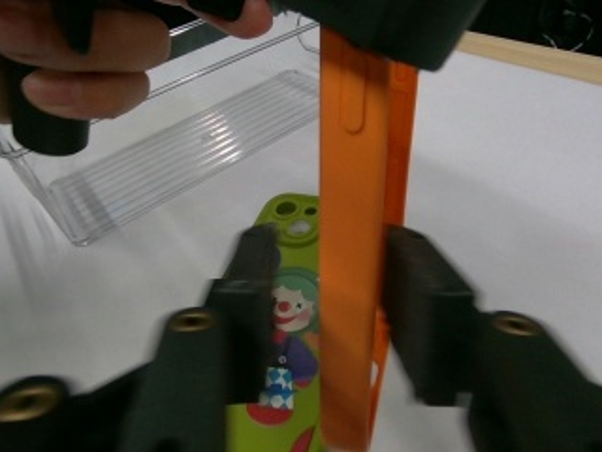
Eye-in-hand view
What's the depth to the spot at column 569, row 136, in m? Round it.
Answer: about 0.27 m
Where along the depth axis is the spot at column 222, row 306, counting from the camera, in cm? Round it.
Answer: about 7 cm
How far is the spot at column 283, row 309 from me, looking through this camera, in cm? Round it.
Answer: about 19 cm
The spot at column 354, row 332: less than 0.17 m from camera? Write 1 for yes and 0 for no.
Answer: 1
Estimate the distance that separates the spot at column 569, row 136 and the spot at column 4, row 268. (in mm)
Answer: about 381 mm
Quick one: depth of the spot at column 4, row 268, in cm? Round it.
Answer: about 26 cm
